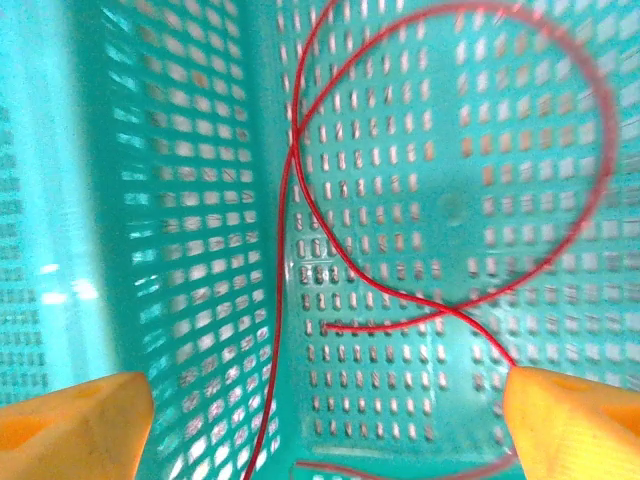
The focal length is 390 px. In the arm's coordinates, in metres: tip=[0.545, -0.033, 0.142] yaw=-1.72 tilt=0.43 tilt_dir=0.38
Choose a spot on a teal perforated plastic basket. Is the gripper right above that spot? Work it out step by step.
Teal perforated plastic basket: pixel (452, 152)
Going straight down, the gripper lands at: (374, 290)
Error right in the image ≈ 0.040 m
Error up in the image ≈ 0.071 m
Image right, in the arm's axes = (cos(yaw), sin(yaw)) = (cos(-1.72), sin(-1.72)) = (-0.149, -0.989)
Image up, in the arm's axes = (-sin(yaw), cos(yaw)) = (0.989, -0.149)
Move = error right · image right + error up · image up = 0.040 · (-0.149, -0.989) + 0.071 · (0.989, -0.149) = (0.064, -0.050) m
Target = tip + move = (0.545, -0.033) + (0.064, -0.050) = (0.609, -0.083) m
Length of the move = √(0.064² + (-0.050)²) = 0.081 m
Lined up (within 0.02 m)? 0.081 ≥ 0.02, so no
